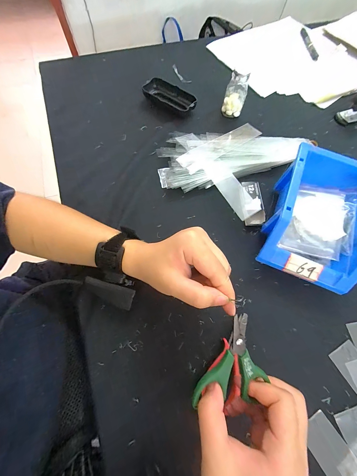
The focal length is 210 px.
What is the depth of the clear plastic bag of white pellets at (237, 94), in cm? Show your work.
Edges: (241, 73), (229, 118)
Real size parallel to the image plane ~ 8.8 cm
Size in pixels = sqrt((241 - 229)**2 + (118 - 73)**2) = 47 px
Distance from the camera = focal length * real size / size in pixels = 210 * 8.8 / 47 = 39.3 cm
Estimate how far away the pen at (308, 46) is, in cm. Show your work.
Edges: (301, 28), (317, 60)
Real size parallel to the image plane ~ 8.8 cm
Size in pixels = sqrt((317 - 301)**2 + (60 - 28)**2) = 36 px
Distance from the camera = focal length * real size / size in pixels = 210 * 8.8 / 36 = 51.3 cm
